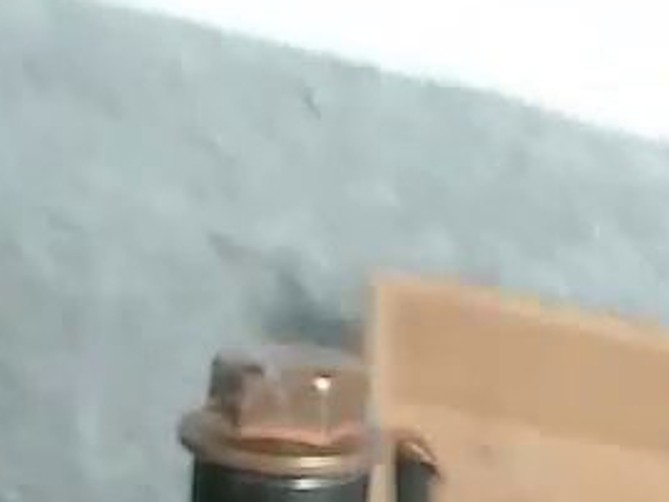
Q: Guess how far the point at (381, 232) is from the lens. Give it in inches.
A: about 15.8 inches
Q: The point at (635, 185) further away than the point at (145, 229)? (yes/no)
A: yes
Q: Let me know the depth of the point at (103, 45). Give it in inches.
A: about 17.6 inches
Q: Please compute the straight-line distance between the point at (381, 232) and the cardboard box at (600, 378). Give it in inches.
A: about 4.3 inches
Q: Is the cardboard box at (600, 378) set back farther from the camera than the point at (451, 214)? (yes/no)
A: no
Q: Depth estimate for the point at (379, 222), please. Give it in inches.
A: about 16.0 inches
Q: For this image, determine the depth of the point at (98, 23). Give it in inches.
A: about 18.0 inches
